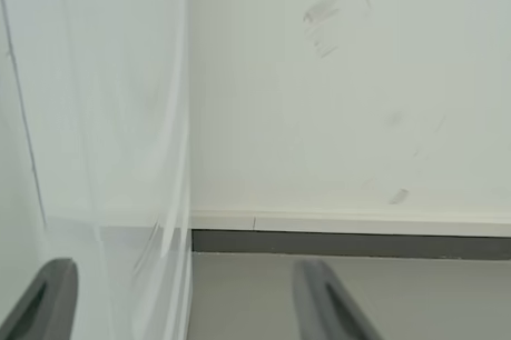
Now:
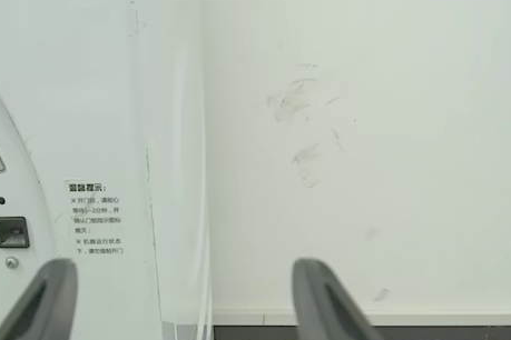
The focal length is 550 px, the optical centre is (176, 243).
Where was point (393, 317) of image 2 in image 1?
[410, 224]
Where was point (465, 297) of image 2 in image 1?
[502, 202]
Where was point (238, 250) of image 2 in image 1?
[227, 136]
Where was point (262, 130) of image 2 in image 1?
out of view
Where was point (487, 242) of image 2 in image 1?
out of view
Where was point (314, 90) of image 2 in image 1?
out of view
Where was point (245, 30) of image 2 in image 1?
out of view
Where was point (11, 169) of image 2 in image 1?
out of view
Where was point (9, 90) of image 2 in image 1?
out of view
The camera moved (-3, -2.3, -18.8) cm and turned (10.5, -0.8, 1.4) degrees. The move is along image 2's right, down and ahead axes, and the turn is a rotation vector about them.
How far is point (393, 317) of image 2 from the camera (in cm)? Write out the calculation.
Same point in image 1: (410, 224)
Lens distortion: small
With the camera's turn undone = (410, 224) rotated by (-10.5, 0.8, -1.4) degrees = (422, 320)
Parallax in x = 422 - 393 = 29 px
Pixels from centre = 422 - 176 = 246 px
Depth = (focal length × move right - pixels from centre × move ahead) / parallax = (550 × (-3) - 246 × (-18.8)) / 29 = (-1650 - (-4624.8)) / 29 = 2974.8 / 29 = 102.6 cm
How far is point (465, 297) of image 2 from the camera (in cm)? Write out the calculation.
Same point in image 1: (502, 202)
Lens distortion: small
With the camera's turn undone = (502, 202) rotated by (-10.5, 0.8, -1.4) degrees = (513, 295)
Parallax in x = 513 - 465 = 48 px
Pixels from centre = 513 - 176 = 337 px
Depth = (focal length × move right - pixels from centre × move ahead) / parallax = (550 × (-3) - 337 × (-18.8)) / 48 = (-1650 - (-6335.6)) / 48 = 4685.6 / 48 = 97.6 cm
